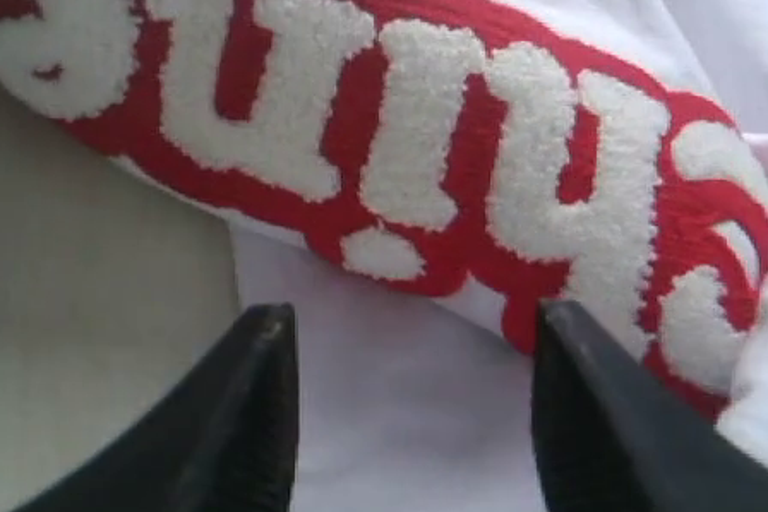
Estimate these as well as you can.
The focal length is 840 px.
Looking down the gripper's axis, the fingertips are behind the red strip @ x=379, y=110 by 74 millimeters.
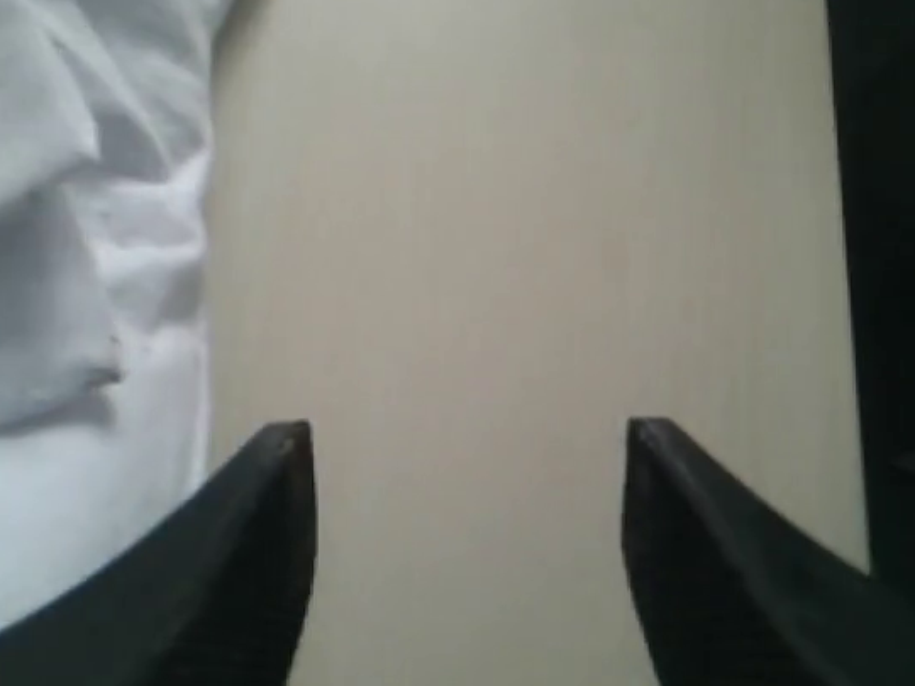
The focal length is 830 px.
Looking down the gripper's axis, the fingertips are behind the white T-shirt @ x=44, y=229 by 56 millimeters.
